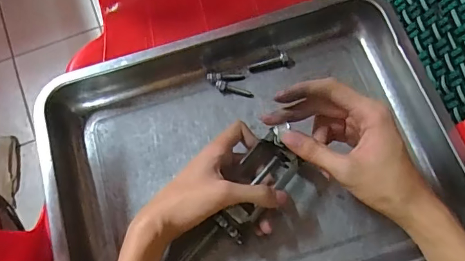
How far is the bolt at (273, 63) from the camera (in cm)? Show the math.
Endpoints: (247, 67), (292, 60)
Real size: about 5.2 cm
Size in pixels = sqrt((292 - 247)^2 + (67 - 60)^2) = 46 px
Focal length: about 410 px
Distance from the camera = focal length * real size / size in pixels = 410 * 5.2 / 46 = 46.3 cm
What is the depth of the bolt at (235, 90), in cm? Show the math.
Endpoints: (215, 82), (252, 97)
Real size: about 4.5 cm
Size in pixels = sqrt((252 - 215)^2 + (97 - 82)^2) = 40 px
Distance from the camera = focal length * real size / size in pixels = 410 * 4.5 / 40 = 46.1 cm
